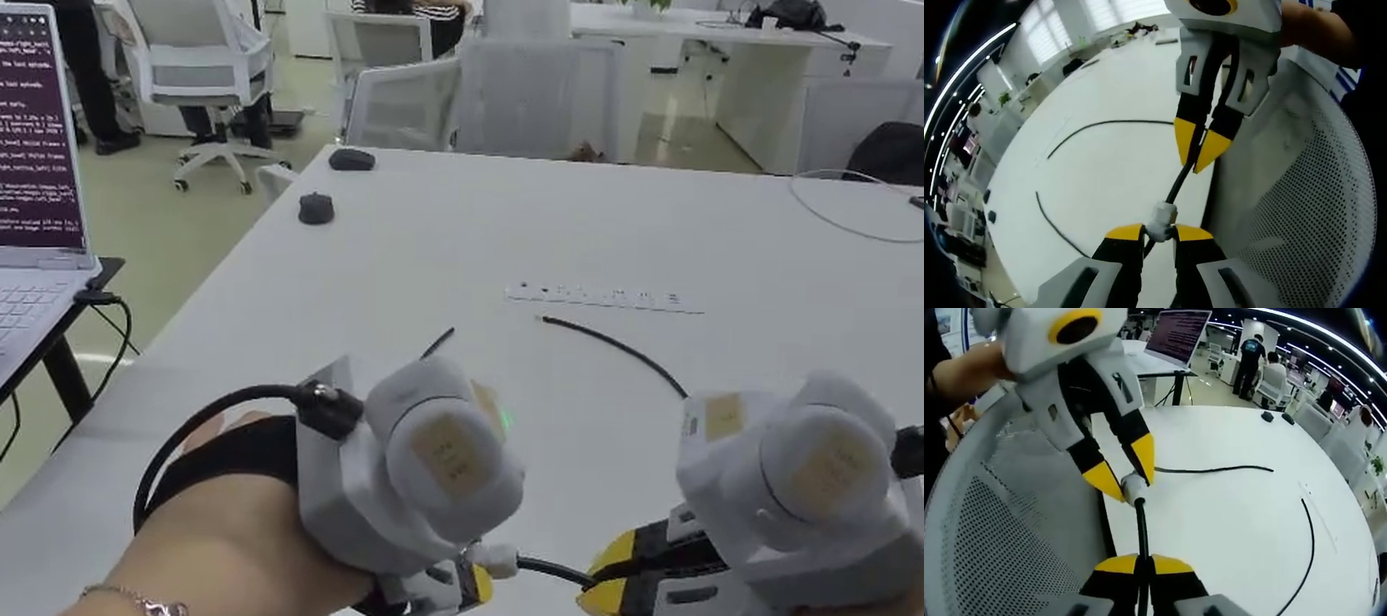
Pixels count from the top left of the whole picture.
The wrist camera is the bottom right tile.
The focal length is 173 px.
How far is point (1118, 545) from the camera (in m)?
0.262
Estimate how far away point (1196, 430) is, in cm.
49.6
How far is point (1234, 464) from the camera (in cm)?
41.2
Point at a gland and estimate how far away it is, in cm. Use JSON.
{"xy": [1133, 485], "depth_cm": 14.0}
